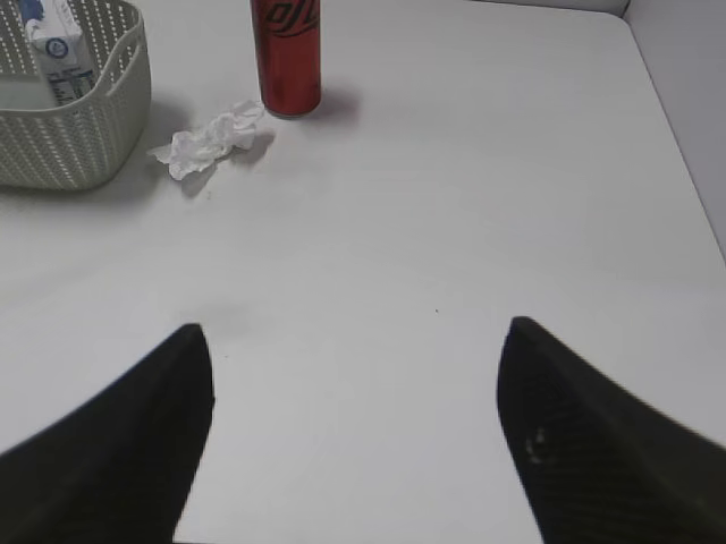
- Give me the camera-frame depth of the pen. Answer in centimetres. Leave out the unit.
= No pen in this image.
